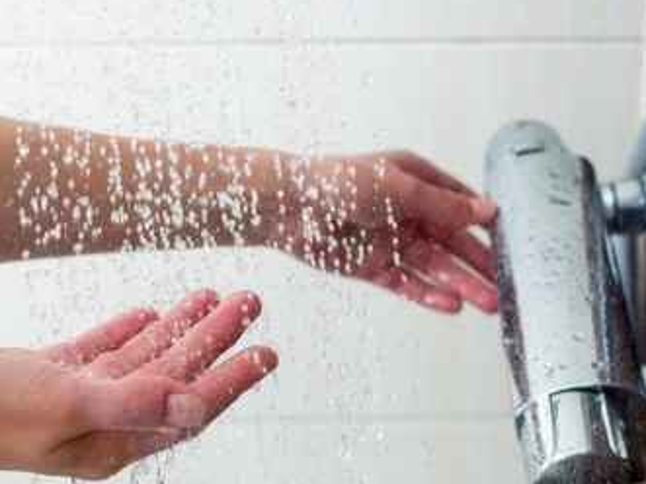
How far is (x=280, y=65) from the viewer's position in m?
0.80

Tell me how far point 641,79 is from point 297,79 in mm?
206

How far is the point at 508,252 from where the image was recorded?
27.2 inches

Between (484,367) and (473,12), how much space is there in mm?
209

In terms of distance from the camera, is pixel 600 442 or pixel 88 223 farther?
pixel 88 223

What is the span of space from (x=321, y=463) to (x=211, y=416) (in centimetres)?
14

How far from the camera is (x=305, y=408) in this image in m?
0.79

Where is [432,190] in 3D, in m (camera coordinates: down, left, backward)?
(-0.03, -0.06, -0.77)

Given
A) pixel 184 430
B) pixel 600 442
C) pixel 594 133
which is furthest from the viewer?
pixel 594 133

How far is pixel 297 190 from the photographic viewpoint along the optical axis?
748mm

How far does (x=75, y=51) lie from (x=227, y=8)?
0.09m

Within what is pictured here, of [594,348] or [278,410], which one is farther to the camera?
[278,410]

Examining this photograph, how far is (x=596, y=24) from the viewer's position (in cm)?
81

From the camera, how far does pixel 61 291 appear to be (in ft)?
2.44

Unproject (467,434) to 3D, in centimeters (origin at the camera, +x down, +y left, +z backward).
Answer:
(12, -9, -85)

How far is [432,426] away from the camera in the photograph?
853 millimetres

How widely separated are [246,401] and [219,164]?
130 millimetres

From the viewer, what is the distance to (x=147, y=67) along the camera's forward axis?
78 centimetres

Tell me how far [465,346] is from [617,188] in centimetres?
14

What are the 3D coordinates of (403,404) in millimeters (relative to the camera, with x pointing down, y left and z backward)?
(101, -50, -845)

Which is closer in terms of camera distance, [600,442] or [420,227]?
[600,442]

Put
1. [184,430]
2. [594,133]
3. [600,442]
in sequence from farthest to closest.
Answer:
1. [594,133]
2. [184,430]
3. [600,442]

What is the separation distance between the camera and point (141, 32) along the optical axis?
78cm
